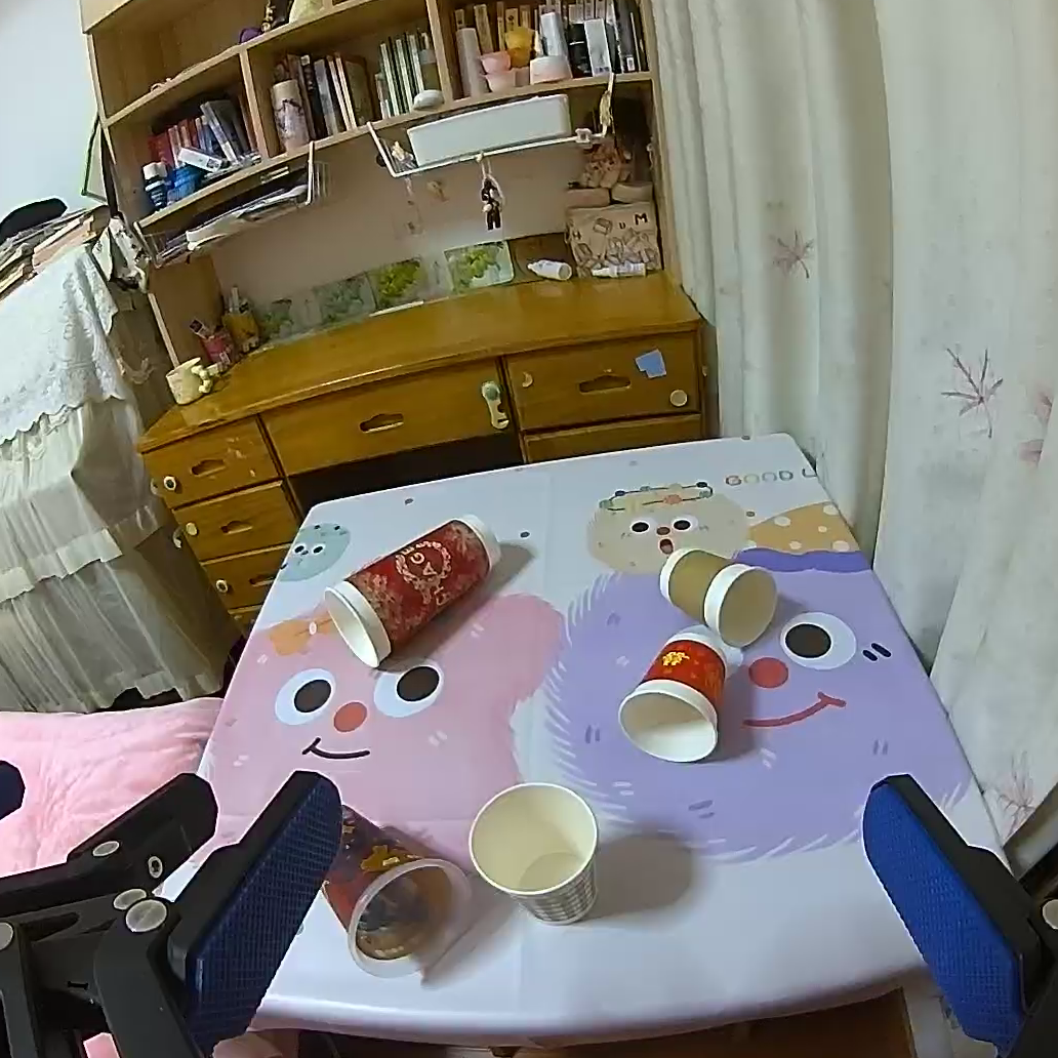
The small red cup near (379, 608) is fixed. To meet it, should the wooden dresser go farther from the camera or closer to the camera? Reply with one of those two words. closer
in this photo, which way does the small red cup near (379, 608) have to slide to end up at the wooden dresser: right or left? right
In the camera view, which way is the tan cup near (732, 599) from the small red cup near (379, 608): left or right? right
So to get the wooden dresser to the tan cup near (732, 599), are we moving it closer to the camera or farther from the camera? closer
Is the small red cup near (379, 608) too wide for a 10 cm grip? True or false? false
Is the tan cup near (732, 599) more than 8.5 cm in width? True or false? false
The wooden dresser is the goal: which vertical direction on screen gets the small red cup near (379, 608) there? up
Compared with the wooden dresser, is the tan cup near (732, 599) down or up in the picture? down
